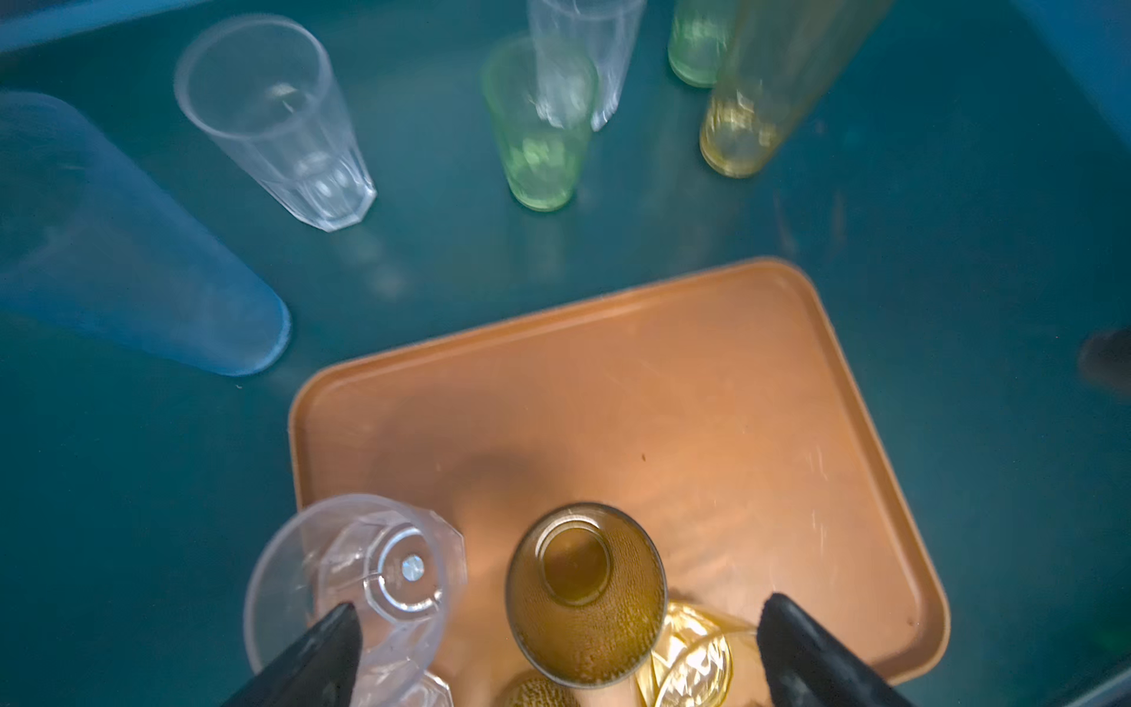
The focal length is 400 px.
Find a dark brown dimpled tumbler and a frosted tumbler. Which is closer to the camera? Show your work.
Dark brown dimpled tumbler: pixel (587, 585), depth ≈ 24.9 cm
Frosted tumbler: pixel (292, 128), depth ≈ 22.5 cm
Comparison: 22.5 < 24.9
Closer: frosted tumbler
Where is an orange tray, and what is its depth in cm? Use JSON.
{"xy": [669, 401], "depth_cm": 28.2}
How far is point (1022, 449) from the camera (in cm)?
28.7
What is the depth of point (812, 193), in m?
0.33
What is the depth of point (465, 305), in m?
0.30
